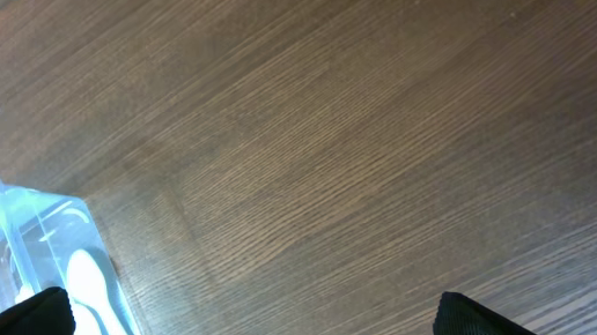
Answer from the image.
How close are the fingertips to the white utensil located at 86,285, distance-wise?
28.1 centimetres from the fingertips.
